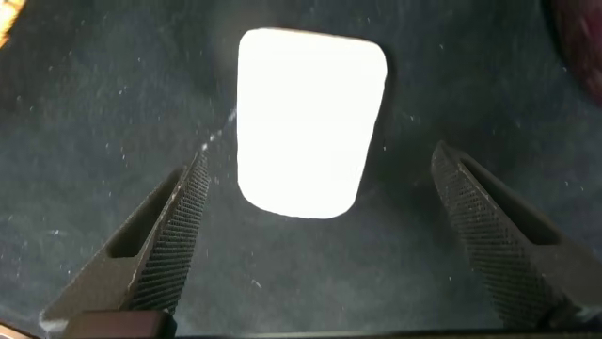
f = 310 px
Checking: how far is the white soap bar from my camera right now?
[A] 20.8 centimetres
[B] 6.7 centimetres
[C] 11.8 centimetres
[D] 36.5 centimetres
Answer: C
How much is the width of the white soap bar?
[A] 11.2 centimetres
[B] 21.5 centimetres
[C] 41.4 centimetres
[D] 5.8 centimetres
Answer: D
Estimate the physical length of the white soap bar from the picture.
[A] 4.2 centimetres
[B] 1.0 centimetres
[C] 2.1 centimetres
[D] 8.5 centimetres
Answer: D
